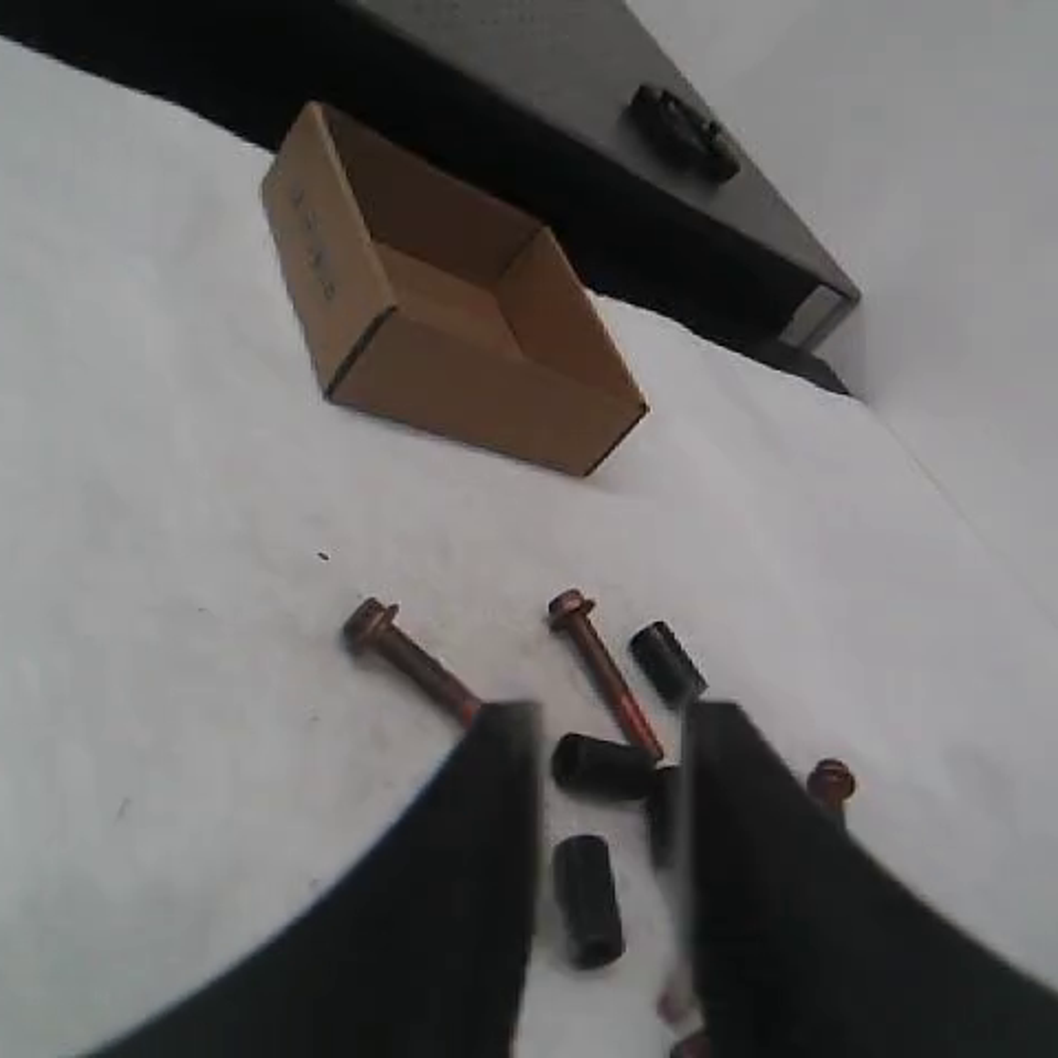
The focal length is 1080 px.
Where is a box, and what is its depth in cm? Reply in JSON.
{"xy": [342, 263], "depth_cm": 46.3}
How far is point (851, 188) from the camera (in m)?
1.09
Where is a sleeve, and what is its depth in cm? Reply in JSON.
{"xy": [605, 768], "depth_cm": 38.1}
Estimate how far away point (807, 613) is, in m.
0.61
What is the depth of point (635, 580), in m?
0.52
